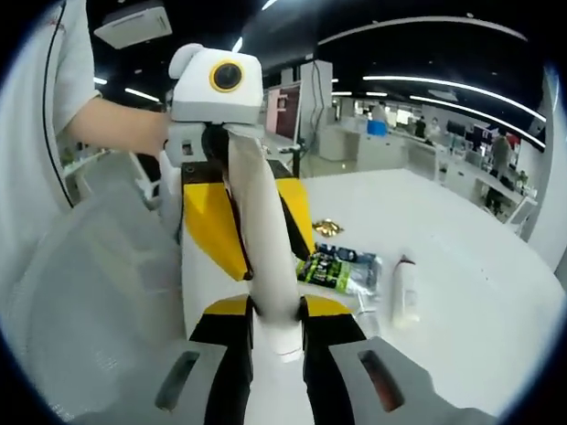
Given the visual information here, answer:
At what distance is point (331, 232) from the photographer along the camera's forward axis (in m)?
0.441

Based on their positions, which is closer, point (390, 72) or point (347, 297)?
point (347, 297)

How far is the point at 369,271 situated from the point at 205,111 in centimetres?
35.3

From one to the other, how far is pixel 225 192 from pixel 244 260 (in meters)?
0.036

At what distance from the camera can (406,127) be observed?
13.085 feet

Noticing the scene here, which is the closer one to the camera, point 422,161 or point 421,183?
point 421,183

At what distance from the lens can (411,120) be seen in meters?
3.846

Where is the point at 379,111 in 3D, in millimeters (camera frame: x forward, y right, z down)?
(3705, 2283, -2379)

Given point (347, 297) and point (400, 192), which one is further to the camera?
point (400, 192)

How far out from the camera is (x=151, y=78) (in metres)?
3.029

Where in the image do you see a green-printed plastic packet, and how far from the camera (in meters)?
(342, 268), 0.336 meters

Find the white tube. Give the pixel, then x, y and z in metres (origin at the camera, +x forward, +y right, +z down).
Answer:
[264, 238], at (0.080, -0.008, 0.011)

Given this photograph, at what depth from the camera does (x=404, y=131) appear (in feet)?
13.284

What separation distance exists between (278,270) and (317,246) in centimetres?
32.5

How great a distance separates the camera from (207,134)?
5.37 inches

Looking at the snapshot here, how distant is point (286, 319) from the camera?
90mm

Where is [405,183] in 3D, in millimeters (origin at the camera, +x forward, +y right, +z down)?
(778, 576, -137)

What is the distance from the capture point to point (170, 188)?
0.105 metres

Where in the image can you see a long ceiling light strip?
(447, 83)

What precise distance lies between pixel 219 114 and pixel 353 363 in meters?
0.175
